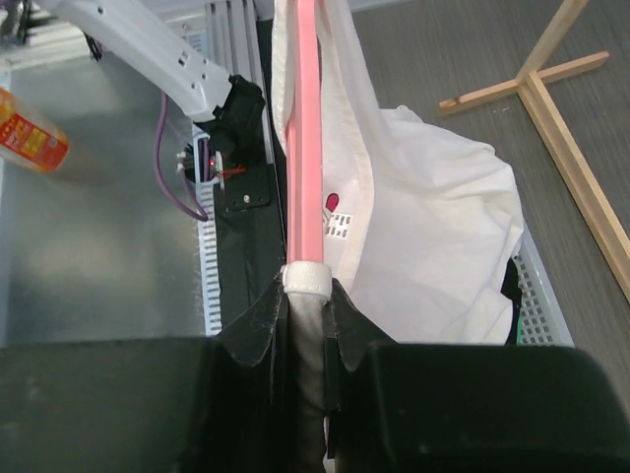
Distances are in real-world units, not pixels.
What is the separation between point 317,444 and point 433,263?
0.288 m

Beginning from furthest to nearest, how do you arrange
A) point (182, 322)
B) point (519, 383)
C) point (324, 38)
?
point (182, 322) → point (324, 38) → point (519, 383)

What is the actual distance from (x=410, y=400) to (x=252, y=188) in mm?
578

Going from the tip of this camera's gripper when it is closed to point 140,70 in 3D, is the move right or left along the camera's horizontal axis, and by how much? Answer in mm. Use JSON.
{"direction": "left", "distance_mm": 188}

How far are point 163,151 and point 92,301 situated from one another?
261 millimetres

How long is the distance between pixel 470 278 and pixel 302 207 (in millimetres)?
282

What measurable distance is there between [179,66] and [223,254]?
0.870 ft

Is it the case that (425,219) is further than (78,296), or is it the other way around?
(78,296)

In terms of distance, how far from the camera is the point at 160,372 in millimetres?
32

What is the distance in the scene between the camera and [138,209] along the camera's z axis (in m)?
0.612

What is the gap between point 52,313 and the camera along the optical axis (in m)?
0.581

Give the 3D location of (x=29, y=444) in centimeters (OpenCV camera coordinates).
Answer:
(-2.2, 1.6, 2.9)

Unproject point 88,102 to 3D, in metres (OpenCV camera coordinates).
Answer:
(-0.405, -0.235, 0.676)

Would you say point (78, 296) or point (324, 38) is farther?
point (78, 296)

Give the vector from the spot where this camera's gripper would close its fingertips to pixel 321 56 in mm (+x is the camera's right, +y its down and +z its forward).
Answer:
(5, -94, 14)

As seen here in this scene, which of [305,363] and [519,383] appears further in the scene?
[305,363]

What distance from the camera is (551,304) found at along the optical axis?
41.9 cm

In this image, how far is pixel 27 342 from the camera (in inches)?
22.51

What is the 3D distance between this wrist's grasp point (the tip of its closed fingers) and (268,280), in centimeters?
42.2

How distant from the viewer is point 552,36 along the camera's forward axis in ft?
1.619

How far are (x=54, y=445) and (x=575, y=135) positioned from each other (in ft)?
2.320

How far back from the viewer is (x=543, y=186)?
0.562 metres

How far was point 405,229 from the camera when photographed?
0.363 metres

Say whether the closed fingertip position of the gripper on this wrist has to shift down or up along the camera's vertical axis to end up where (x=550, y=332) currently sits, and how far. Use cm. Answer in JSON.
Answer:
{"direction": "down", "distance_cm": 8.8}

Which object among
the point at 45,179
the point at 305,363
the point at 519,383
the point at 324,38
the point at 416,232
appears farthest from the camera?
the point at 45,179

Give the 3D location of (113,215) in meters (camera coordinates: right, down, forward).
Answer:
(-0.325, -0.033, 0.614)

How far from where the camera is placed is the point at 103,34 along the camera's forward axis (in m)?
0.375
